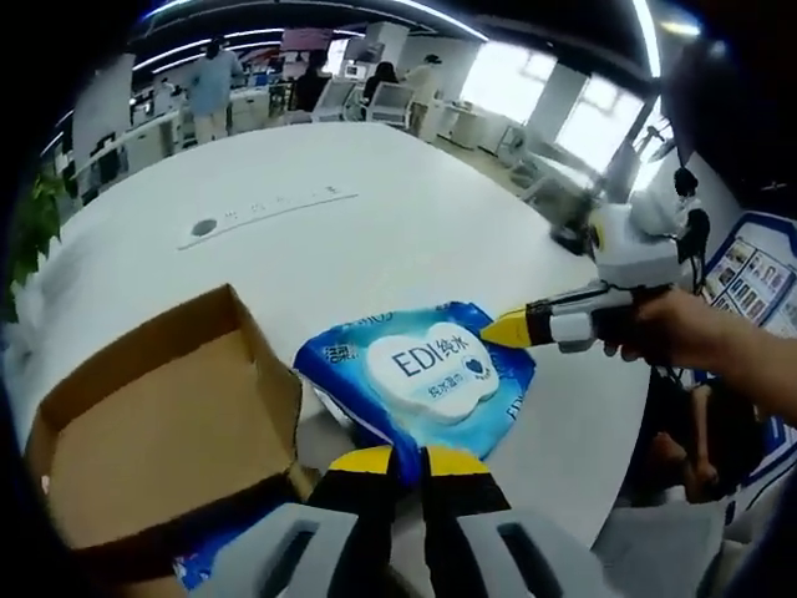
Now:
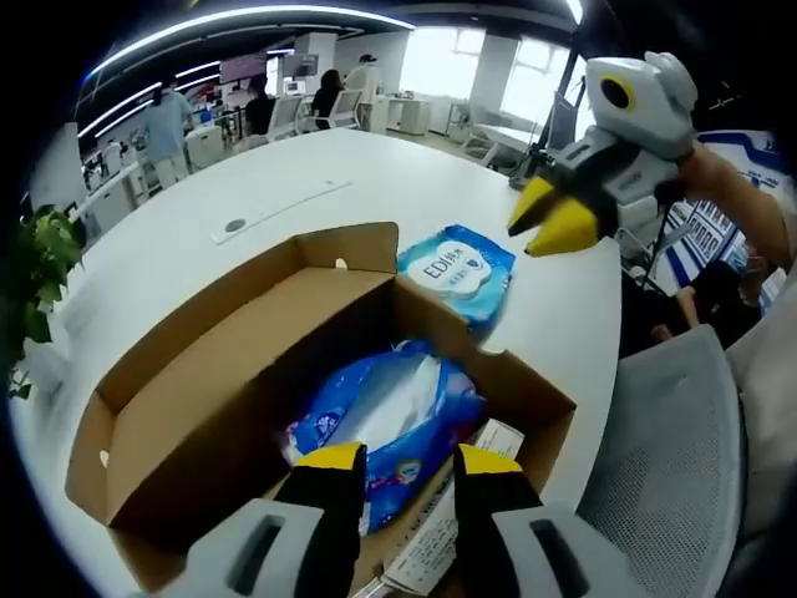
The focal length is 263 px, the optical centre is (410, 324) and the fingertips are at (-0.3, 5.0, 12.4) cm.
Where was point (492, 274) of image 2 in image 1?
[498, 390]
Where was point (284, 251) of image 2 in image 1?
[213, 301]
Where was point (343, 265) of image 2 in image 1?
[255, 373]
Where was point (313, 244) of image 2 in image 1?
[240, 311]
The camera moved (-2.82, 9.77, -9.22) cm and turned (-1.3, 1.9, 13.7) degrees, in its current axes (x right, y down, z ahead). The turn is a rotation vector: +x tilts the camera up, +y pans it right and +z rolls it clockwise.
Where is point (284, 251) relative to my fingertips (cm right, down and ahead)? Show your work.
In image 1: (213, 301)
Lens distortion: too large to triangulate
Estimated depth ~ 25.4 cm
Right of the camera ~ -13.8 cm
Down from the camera ~ -8.0 cm
From the fingertips = (right, down, depth) - fingertips = (-13.8, -8.0, 25.4) - (-0.3, 5.0, 12.4) = (-13.5, -13.0, 13.0) cm
Would the fingertips close on that exact spot? no
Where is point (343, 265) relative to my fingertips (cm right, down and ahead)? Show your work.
In image 1: (255, 373)
Lens distortion: significant, but it mostly cancels in the depth
With the camera's turn undone = (255, 373) rotated by (1.3, -1.9, -13.7) degrees = (260, 405)
Parallax in y = 405 - 265 = 140 px
Pixels from centre = 405 - 324 = 81 px
Depth = (focal length * move down - pixels from centre * move ahead) / parallax = (263 * 9.77 - 81 * (-9.22)) / 140 = (2569.51 - (-746.82)) / 140 = 3316.33 / 140 = 23.7 cm
Right of the camera ~ -6.4 cm
Down from the camera ~ -5.5 cm
From the fingertips = (right, down, depth) - fingertips = (-6.4, -5.5, 23.7) - (-0.3, 5.0, 12.4) = (-6.1, -10.5, 11.3) cm
Would the fingertips close on that exact spot? no
